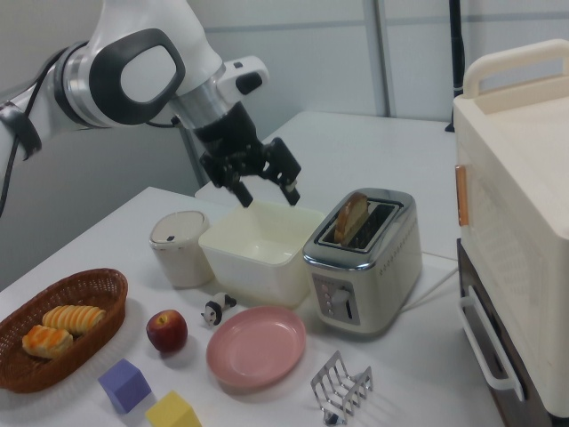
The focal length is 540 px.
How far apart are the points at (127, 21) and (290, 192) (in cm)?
30.3
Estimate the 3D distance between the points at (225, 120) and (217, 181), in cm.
13.7
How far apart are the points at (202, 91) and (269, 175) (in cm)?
14.9
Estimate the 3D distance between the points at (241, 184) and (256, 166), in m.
0.087
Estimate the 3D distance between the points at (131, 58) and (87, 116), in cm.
9.3
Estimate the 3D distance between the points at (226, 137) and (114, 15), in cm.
19.4
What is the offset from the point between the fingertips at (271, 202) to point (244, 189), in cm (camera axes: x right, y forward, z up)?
-4.2, 1.7, 2.1
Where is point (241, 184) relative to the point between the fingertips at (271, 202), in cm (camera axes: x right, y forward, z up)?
-4.6, 1.2, 2.7
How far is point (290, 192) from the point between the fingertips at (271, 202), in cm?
5.7
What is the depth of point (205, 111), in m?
0.663
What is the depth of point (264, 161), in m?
0.744
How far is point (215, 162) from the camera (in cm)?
78.2
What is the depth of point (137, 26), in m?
0.586
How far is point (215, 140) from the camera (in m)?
0.695
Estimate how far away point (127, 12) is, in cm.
58.3
